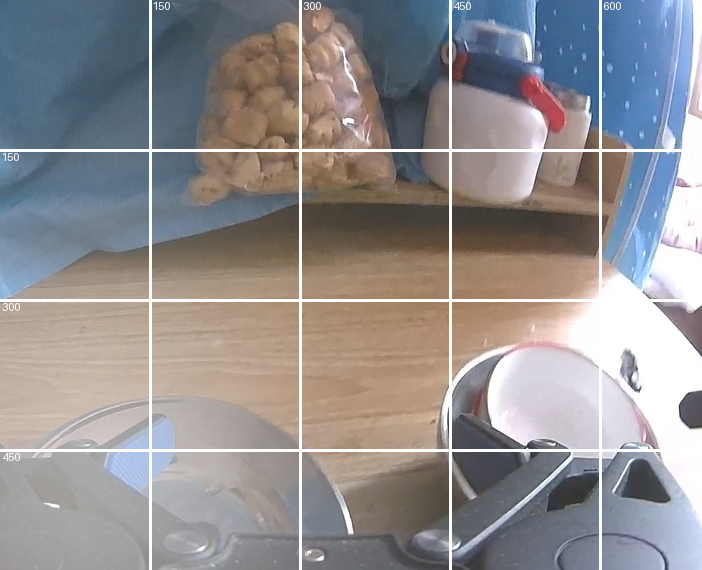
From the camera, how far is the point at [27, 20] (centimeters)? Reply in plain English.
I'd estimate 21.7 centimetres.

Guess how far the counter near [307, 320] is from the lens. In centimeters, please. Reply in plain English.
I'd say 31.4 centimetres.

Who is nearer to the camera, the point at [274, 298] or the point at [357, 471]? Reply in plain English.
Pretty sure it's the point at [357, 471].

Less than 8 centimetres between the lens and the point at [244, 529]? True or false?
False.

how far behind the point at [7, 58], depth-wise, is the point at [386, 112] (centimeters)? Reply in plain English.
Depth difference is 16.0 centimetres.

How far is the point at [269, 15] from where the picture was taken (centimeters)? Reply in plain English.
The depth is 28.0 centimetres.

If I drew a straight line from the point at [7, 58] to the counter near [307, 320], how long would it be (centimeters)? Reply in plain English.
About 33.5 centimetres, straight-line.

